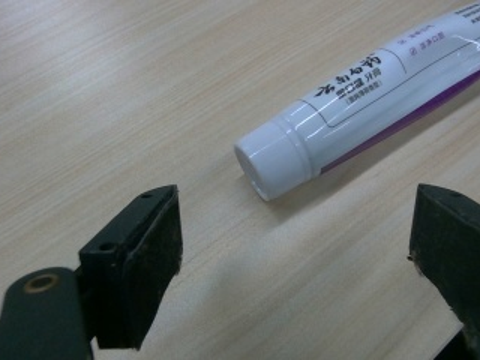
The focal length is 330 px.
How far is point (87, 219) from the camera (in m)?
0.14
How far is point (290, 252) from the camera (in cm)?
12.8
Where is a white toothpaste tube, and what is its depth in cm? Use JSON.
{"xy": [393, 86], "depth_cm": 13.1}
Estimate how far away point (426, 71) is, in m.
0.14
